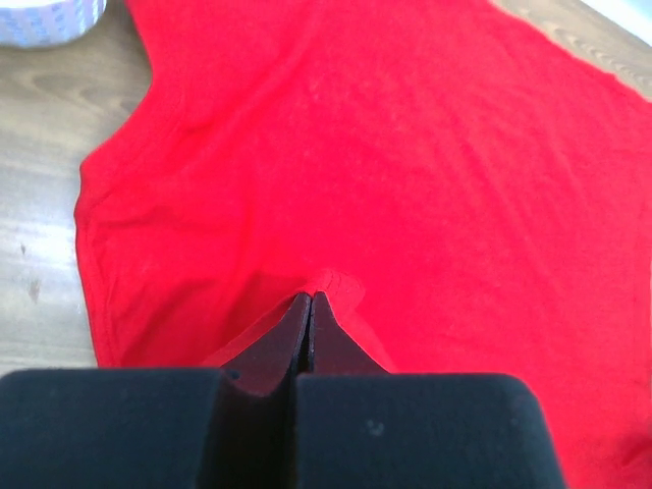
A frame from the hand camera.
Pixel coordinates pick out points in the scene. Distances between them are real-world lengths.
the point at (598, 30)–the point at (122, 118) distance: 56.7 cm.
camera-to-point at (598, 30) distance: 50.0 cm.
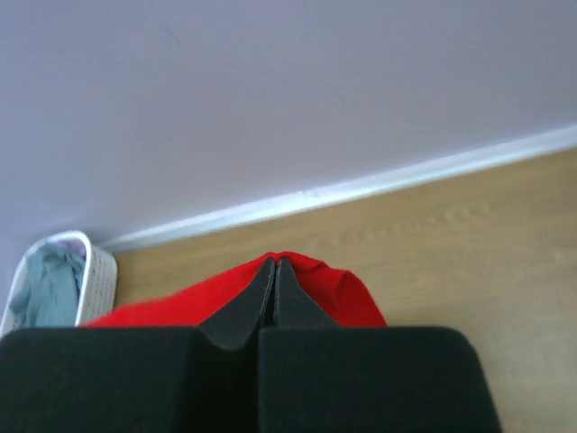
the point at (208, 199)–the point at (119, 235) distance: 26.7 cm.
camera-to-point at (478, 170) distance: 47.1 cm.
